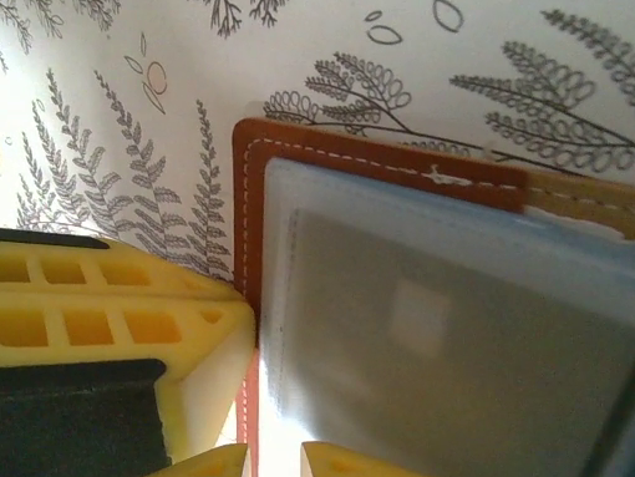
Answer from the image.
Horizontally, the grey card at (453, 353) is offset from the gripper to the right.
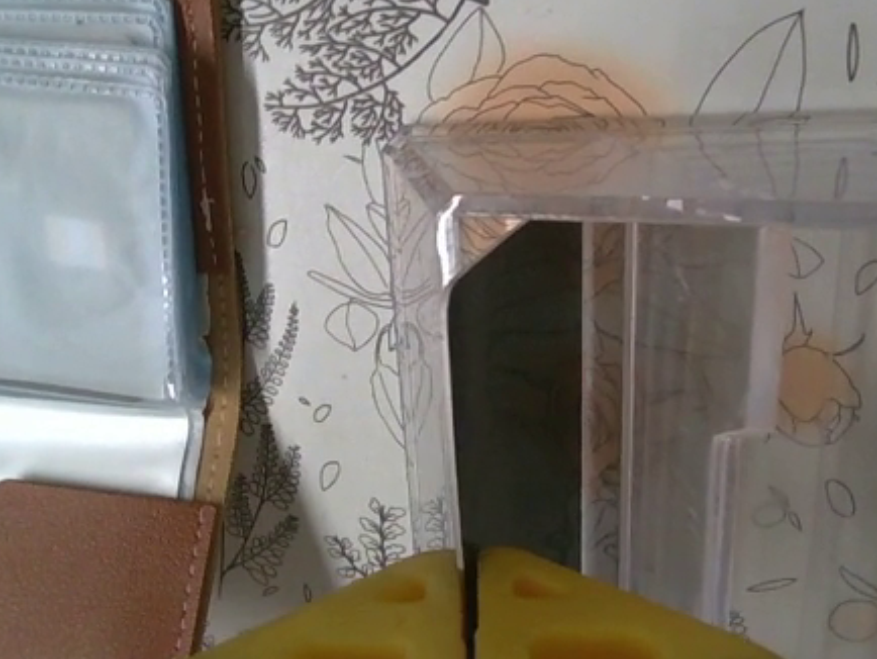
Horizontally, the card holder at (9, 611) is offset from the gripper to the left.
